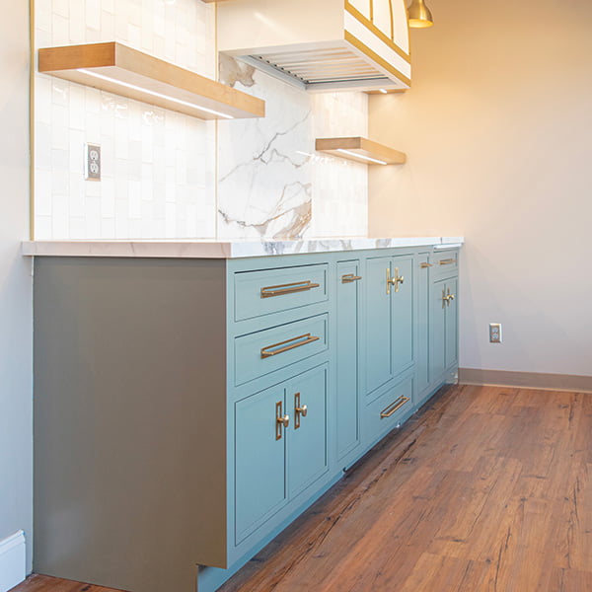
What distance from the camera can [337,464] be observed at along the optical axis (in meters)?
2.62

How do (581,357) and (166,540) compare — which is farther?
(581,357)

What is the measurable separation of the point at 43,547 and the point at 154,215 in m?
1.23

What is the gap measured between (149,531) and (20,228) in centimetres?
89

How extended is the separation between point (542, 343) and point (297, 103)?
209 cm

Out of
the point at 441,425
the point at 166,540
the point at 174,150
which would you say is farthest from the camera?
the point at 441,425

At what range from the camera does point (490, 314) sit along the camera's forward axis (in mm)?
4625

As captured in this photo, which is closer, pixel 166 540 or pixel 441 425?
pixel 166 540

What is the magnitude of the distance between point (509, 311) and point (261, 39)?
243cm

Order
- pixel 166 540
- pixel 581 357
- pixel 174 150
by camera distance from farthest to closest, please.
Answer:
pixel 581 357
pixel 174 150
pixel 166 540

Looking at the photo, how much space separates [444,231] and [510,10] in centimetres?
138

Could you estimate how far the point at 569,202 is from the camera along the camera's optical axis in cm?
440

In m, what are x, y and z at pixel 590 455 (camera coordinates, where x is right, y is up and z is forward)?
(1.24, -0.67, 3.10)

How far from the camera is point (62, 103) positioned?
2.23 meters

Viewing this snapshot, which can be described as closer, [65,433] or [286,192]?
[65,433]

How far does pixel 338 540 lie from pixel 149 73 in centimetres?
153

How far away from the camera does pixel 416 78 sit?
471 centimetres

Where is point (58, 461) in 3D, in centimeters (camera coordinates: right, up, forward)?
(-65, -45, 203)

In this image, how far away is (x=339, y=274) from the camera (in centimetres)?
262

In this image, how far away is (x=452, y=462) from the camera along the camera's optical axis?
3.01 meters

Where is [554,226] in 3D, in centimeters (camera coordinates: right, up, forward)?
(155, 42, 444)

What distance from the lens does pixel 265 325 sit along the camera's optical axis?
2037mm

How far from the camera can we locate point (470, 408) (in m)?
3.96
